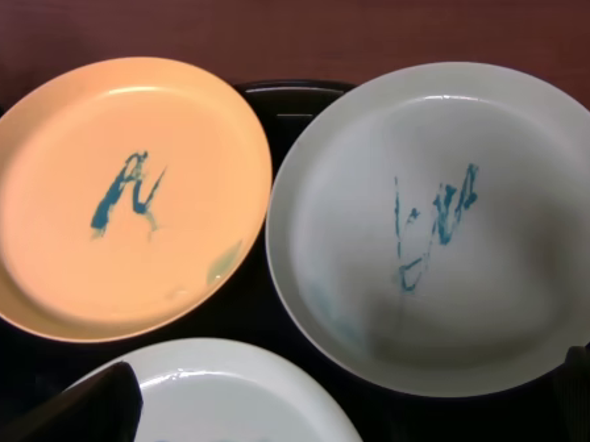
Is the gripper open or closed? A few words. Open, fingers wide apart
How much does the wrist need to advance for the fingertips to be even with the black tray at column 265, row 316, in cm? Format: JSON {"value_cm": 11.9}
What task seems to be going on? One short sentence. The robot seems to be handling dishes marked with blue-green smears, perhaps to clean or sort them.
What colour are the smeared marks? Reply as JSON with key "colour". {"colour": "teal"}
Give the horizontal offset in the image from the fingertips to the yellow plate at column 111, row 197. Use cm. Format: JSON Count right as positive. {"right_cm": -14.0}
What distance along the pointing axis separates the jaws from the yellow plate at column 111, row 197, in cm? Format: JSON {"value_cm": 17.4}
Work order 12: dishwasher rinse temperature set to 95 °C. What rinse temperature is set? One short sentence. The rinse temperature is set to 95 °C.
Measure the sideways offset of the black tray at column 265, row 316 from the jaws. Use cm. Format: JSON Count right as positive. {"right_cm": -3.9}
